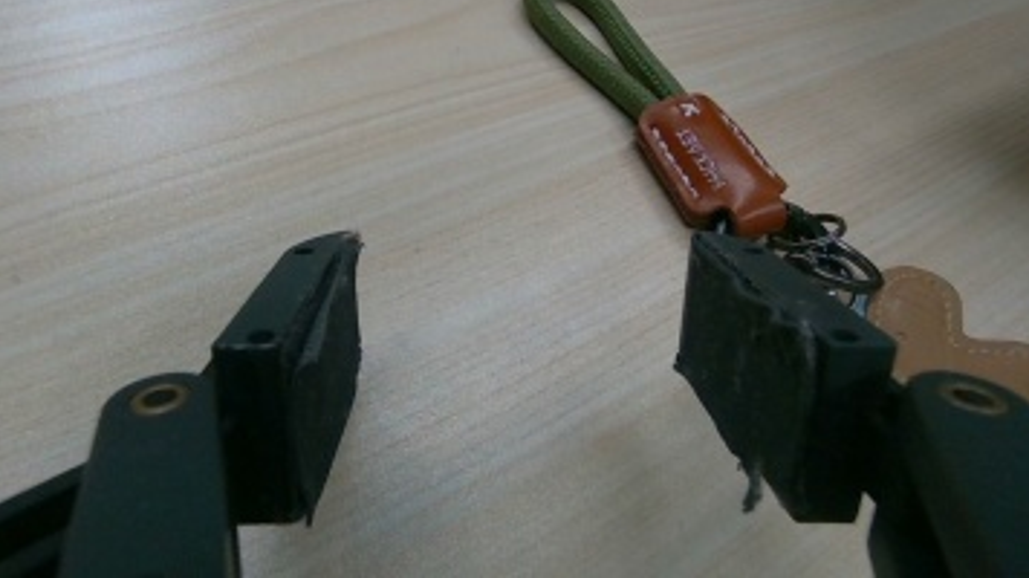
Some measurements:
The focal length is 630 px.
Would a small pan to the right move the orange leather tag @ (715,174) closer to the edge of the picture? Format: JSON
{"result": "no"}
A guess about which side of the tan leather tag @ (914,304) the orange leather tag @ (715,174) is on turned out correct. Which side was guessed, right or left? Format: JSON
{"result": "left"}
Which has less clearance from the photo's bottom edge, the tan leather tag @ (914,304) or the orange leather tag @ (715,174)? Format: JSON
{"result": "the tan leather tag"}
